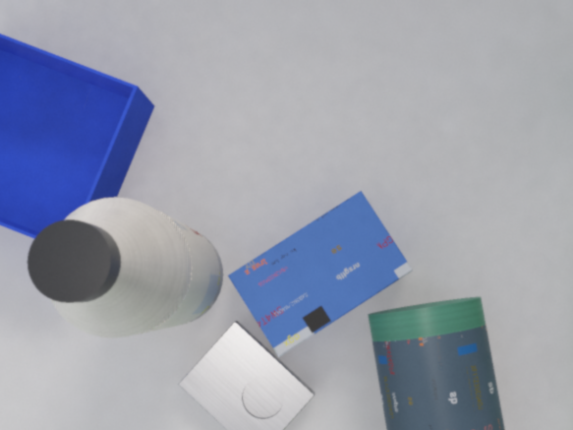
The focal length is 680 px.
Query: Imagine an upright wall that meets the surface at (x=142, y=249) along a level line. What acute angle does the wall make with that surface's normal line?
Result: Approx. 63 deg.
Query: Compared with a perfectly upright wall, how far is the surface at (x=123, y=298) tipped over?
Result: Approx. 27 deg.
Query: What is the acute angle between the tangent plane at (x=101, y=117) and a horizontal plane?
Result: Approx. 0 deg.
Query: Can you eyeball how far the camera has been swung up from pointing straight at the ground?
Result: Approx. 7 deg.
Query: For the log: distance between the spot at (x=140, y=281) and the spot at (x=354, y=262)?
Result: Approx. 0.14 m.
